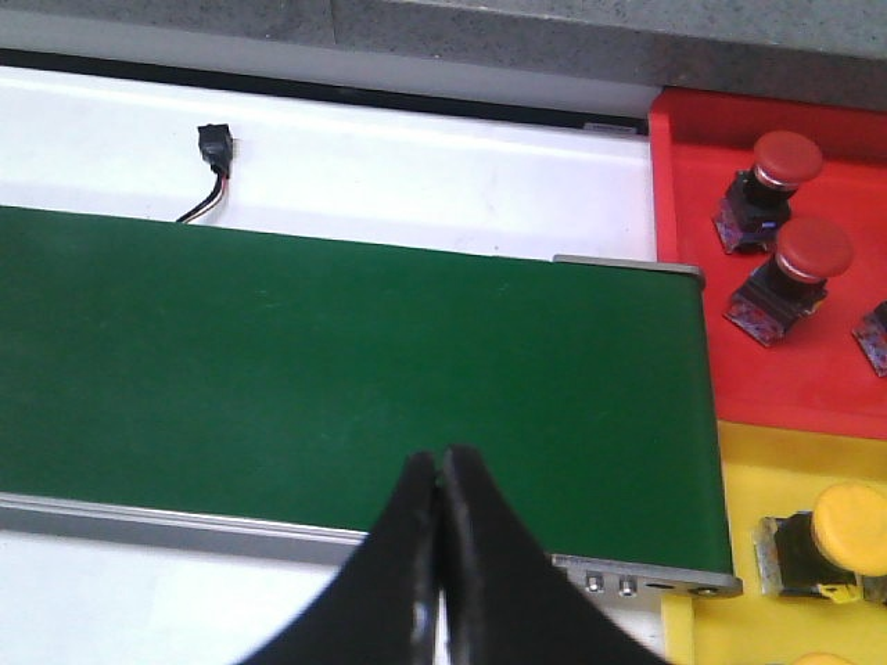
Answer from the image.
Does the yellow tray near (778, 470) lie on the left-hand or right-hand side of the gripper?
right
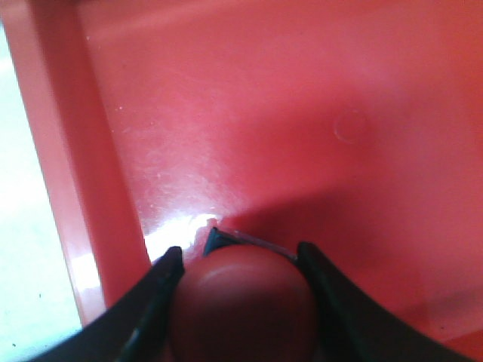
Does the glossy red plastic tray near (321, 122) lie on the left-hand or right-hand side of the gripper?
right
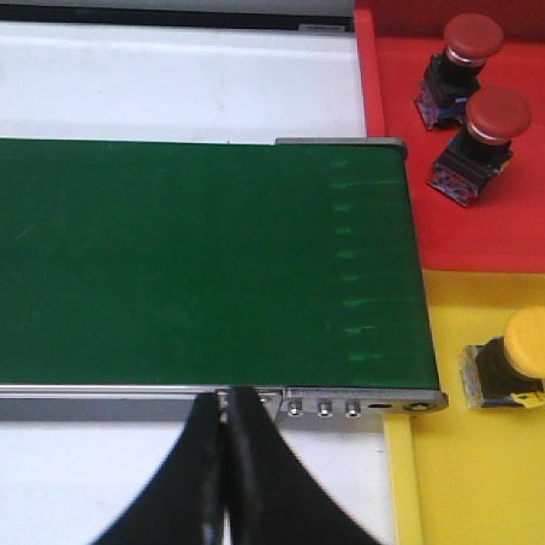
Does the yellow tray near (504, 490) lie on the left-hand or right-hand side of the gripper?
right
